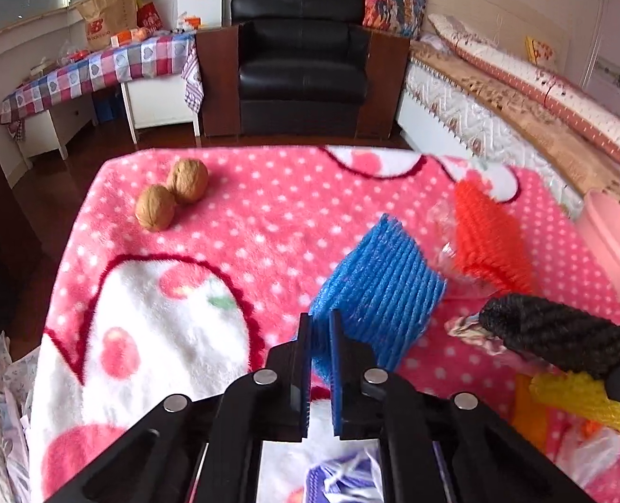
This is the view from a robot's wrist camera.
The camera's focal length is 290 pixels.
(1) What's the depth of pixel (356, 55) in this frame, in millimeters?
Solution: around 1155 millimeters
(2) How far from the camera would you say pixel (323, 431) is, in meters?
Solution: around 0.123 meters
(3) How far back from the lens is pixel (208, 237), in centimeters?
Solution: around 19.9 centimeters
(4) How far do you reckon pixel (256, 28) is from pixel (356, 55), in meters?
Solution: around 0.574 meters
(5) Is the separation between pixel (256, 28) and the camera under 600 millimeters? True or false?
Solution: false
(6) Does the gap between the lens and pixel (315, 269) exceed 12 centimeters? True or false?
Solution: true
